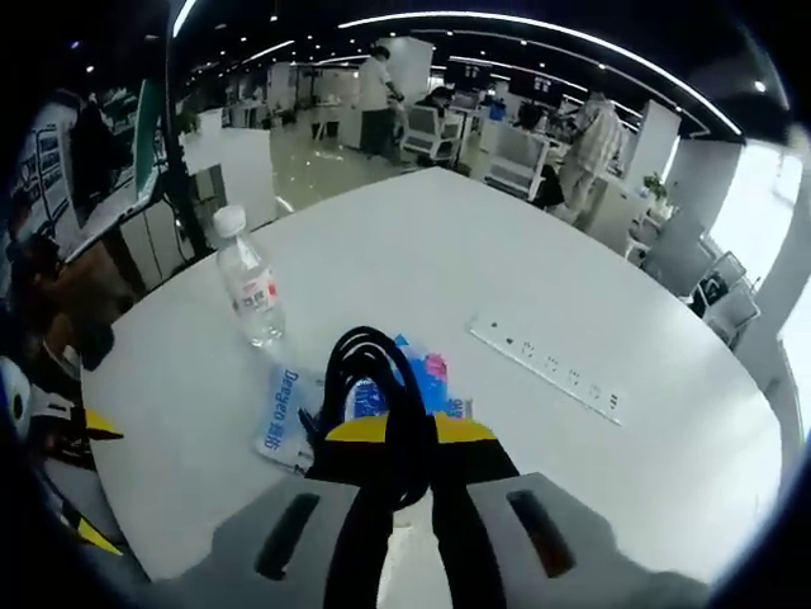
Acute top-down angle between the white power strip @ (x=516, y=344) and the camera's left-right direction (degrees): 38°
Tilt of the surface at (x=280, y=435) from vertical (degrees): 78°
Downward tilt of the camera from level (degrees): 46°
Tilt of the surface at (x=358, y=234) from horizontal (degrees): 0°
